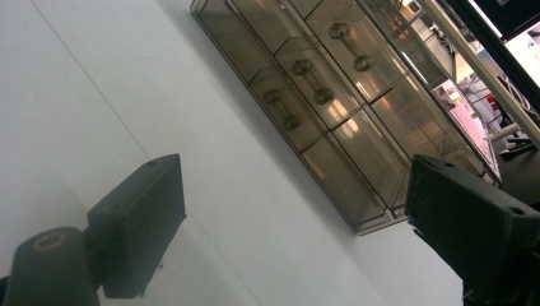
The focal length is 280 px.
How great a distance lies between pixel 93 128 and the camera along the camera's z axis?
0.139m

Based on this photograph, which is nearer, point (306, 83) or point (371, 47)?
point (371, 47)

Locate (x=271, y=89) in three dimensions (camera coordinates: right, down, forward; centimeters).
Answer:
(0.2, -4.9, 21.6)

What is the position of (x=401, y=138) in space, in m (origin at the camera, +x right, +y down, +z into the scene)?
(0.086, -0.009, 0.180)

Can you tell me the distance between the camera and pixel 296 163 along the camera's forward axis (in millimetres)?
222

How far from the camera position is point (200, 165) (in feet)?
0.549

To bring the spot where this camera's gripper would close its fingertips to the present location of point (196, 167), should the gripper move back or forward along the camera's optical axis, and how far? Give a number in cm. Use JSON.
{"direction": "forward", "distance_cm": 5.3}

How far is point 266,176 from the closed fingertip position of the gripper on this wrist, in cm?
8.6

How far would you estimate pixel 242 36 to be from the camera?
214mm

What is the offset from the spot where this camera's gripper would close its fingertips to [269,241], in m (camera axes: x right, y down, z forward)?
(-0.009, 0.049, 0.059)

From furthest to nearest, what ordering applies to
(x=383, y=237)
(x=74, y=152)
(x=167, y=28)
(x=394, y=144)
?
(x=383, y=237) → (x=167, y=28) → (x=394, y=144) → (x=74, y=152)

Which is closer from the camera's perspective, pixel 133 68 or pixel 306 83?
pixel 133 68

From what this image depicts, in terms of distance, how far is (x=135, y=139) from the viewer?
150 millimetres

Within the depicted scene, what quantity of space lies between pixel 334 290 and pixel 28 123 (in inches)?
7.66

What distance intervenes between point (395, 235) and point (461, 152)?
12.7 centimetres

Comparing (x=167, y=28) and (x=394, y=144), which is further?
(x=167, y=28)

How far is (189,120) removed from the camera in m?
0.178

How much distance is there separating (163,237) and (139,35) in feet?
0.521

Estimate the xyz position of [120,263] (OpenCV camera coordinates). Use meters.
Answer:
(-0.035, 0.026, 0.064)

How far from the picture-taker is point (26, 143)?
0.390 feet

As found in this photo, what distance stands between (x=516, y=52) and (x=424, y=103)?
5.472 ft

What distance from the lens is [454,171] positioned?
8.0cm

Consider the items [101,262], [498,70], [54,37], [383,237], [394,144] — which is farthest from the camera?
[498,70]

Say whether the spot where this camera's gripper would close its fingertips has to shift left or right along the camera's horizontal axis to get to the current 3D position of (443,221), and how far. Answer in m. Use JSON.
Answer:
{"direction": "right", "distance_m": 0.041}

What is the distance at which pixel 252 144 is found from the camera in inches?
7.98

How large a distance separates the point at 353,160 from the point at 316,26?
96 mm

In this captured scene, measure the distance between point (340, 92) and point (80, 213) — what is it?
16.2 centimetres
